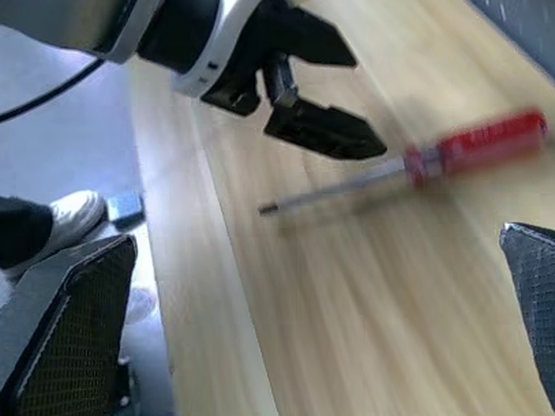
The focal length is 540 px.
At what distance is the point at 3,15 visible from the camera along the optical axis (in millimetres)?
223

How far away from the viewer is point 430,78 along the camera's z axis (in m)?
0.381

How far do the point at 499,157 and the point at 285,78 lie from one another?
0.145m

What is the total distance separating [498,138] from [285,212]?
13.6 cm

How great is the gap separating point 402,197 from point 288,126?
8.8cm

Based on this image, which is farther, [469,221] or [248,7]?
[469,221]

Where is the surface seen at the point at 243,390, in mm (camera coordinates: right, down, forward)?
(-17, 95, 274)

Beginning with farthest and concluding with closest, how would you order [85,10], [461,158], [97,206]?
[97,206] → [461,158] → [85,10]

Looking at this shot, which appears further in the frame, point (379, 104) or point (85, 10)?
point (379, 104)

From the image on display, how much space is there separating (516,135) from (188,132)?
23.0 centimetres

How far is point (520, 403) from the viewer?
23.6 cm

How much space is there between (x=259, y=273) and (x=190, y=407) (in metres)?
0.084

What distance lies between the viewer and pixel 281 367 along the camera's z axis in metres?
0.276

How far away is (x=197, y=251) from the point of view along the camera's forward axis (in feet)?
1.107

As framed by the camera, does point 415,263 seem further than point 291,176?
No

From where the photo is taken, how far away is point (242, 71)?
0.272m

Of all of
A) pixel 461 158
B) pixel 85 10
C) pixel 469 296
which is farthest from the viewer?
pixel 461 158

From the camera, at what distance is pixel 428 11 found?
0.434 metres

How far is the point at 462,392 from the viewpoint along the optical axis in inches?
9.66

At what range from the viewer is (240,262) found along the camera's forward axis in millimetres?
323

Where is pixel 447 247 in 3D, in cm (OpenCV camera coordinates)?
(9.4, 2.2, 29.3)

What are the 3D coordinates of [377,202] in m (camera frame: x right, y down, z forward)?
(0.061, -0.003, 0.324)

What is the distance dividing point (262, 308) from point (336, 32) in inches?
6.13
